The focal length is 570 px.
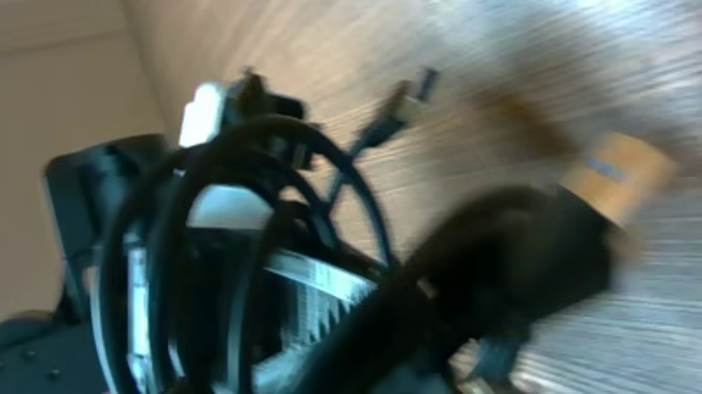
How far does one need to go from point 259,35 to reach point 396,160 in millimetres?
179

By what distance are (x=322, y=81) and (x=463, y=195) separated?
142mm

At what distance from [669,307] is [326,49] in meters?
0.254

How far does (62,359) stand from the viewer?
255 millimetres

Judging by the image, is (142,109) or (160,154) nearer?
(160,154)

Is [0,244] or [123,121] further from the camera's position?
[123,121]

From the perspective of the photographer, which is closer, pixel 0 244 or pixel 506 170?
pixel 506 170

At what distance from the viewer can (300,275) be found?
0.187 m

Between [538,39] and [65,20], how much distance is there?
2.402 ft

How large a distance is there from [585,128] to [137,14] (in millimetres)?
683

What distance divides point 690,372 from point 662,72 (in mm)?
120

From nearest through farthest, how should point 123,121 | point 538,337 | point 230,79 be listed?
1. point 538,337
2. point 230,79
3. point 123,121

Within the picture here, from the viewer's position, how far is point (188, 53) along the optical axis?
629 millimetres

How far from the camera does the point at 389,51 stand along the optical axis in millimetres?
320

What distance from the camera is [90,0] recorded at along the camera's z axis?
2.580 feet

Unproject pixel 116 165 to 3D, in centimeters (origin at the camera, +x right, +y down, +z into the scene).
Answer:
(-11.9, -1.6, 28.8)

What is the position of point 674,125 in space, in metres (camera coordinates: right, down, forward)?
(0.112, -0.025, 0.195)

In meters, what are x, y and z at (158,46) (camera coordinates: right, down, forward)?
(-0.244, -0.190, 0.723)

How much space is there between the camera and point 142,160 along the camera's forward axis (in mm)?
288

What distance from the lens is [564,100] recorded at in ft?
0.757

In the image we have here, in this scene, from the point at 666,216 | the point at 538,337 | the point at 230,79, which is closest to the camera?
the point at 666,216

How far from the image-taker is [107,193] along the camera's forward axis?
28.6 cm

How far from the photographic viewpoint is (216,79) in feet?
1.903
